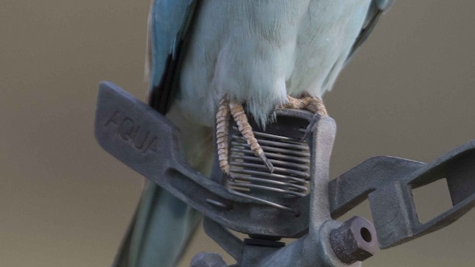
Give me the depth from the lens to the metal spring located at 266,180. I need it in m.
0.538 m.
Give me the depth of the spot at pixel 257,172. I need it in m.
0.540 m.
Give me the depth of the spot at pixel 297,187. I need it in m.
0.544 m.
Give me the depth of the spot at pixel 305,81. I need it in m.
0.671 m.
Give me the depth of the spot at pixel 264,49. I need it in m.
0.638 m.
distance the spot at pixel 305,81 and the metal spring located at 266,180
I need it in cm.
13.5 cm.
